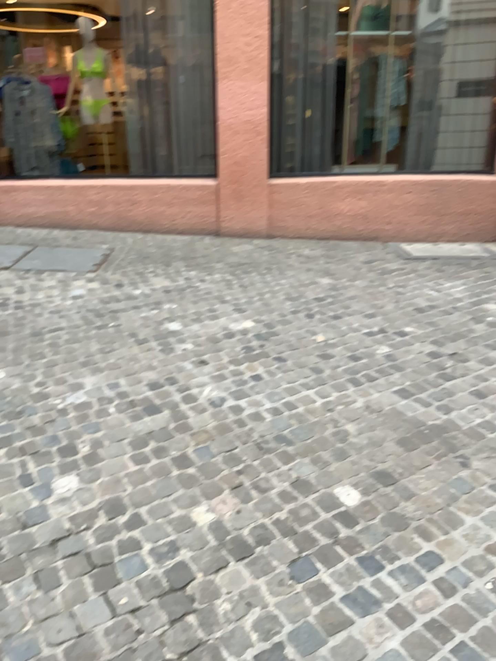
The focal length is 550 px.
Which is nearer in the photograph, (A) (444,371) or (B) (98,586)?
(B) (98,586)

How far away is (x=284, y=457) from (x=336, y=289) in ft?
6.64

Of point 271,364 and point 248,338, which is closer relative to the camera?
point 271,364

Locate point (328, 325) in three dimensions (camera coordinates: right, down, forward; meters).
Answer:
(0.52, 0.01, 3.56)

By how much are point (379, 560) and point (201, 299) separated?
7.79ft

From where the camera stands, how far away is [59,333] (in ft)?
11.0

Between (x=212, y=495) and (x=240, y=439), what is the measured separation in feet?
1.25

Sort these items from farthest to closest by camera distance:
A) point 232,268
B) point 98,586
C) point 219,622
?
point 232,268 > point 98,586 > point 219,622

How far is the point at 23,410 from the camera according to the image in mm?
2615

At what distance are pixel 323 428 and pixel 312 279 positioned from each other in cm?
198

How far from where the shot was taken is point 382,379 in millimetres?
2967

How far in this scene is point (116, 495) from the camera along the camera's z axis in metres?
2.13

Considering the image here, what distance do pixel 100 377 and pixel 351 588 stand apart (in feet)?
5.53

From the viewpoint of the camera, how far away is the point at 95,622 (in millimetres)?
1645

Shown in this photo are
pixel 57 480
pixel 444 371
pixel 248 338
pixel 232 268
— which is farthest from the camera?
pixel 232 268

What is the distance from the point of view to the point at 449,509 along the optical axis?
2.11 metres

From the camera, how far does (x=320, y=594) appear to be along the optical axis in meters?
1.75

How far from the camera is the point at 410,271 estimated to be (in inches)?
180

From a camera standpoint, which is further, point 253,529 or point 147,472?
point 147,472

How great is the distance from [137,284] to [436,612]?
308cm

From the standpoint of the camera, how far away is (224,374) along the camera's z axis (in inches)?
117

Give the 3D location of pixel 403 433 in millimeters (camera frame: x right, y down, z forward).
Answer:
(713, 505, 2531)

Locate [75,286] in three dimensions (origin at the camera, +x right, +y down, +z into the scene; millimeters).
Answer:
(-1273, -271, 4102)
